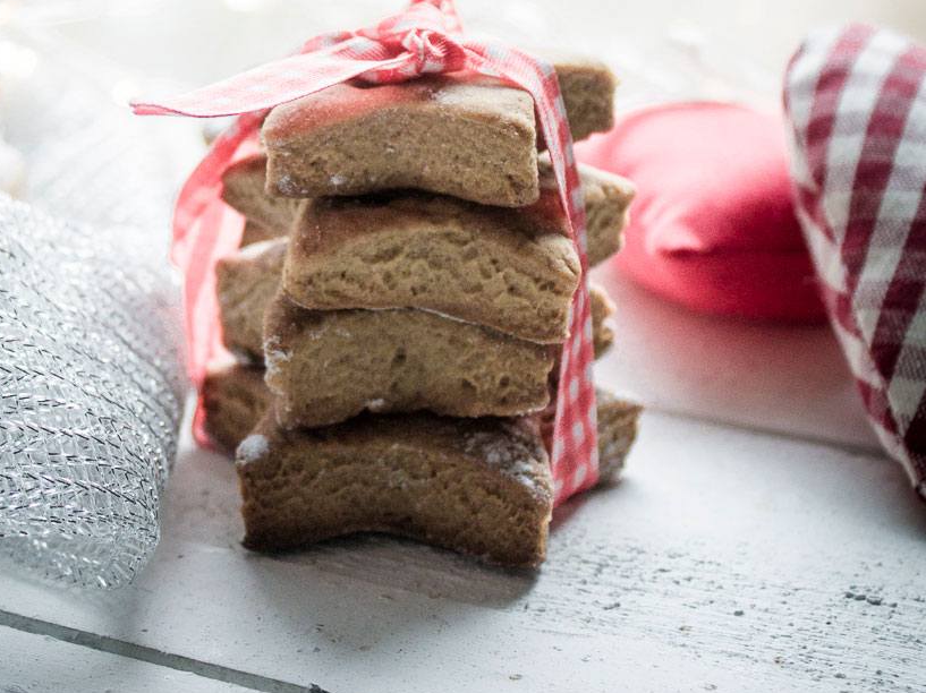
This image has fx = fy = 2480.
How far away from the viewer does the red cushion sit? [centimetres]
=> 44.7
Please verify whether the lens is less than 70 centimeters from the stack of star-shaped cookie at pixel column 408, row 313.
=> Yes.
camera to the gingerbread cookie at pixel column 399, row 484 distance pls
[centimetres]
=> 38.6
Where along the depth axis is the spot at column 754, row 593, counting from the camera? [centimetres]
=> 38.3
distance the gingerbread cookie at pixel column 399, row 484 and the red cushion at pixel column 712, row 211
[centimetres]
=> 9.3
What is the true 3D distance from the spot at column 346, row 565 to the stack of star-shaped cookie at pixel column 408, row 313? [centimetres]
=> 4.2
Find the distance between the spot at column 346, row 565 and the camera. [centimetres]
=> 38.6
what is distance of the spot at column 342, row 615 to the camera
[centimetres]
=> 37.5
